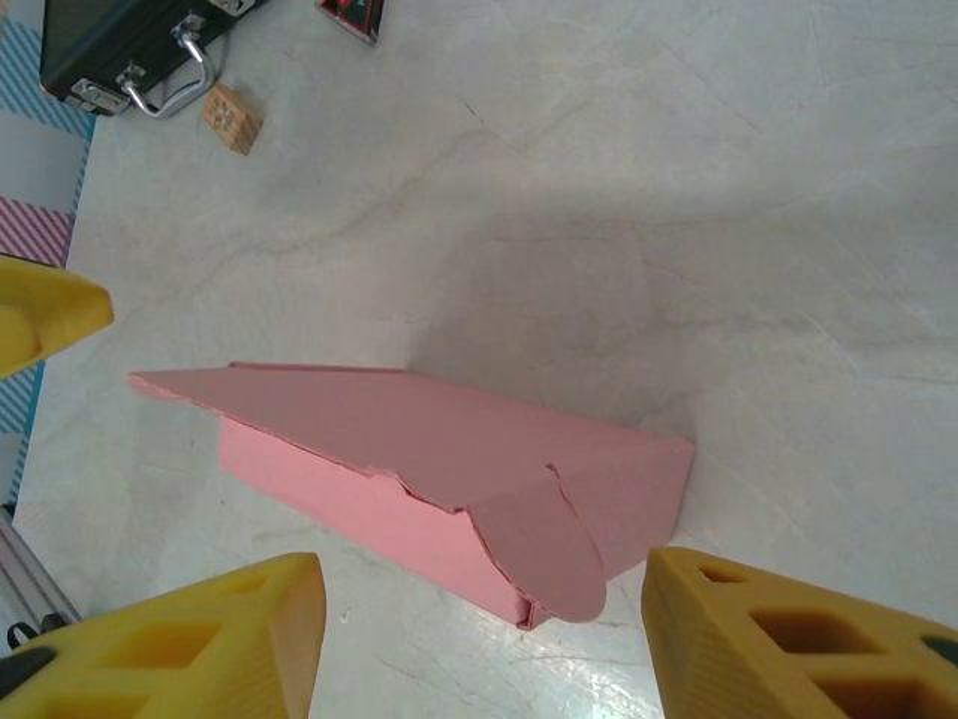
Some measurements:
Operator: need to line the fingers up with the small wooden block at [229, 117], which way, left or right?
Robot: Easy: left.
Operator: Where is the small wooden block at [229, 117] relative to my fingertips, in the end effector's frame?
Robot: It's 179 mm to the left, 44 mm up and 390 mm forward.
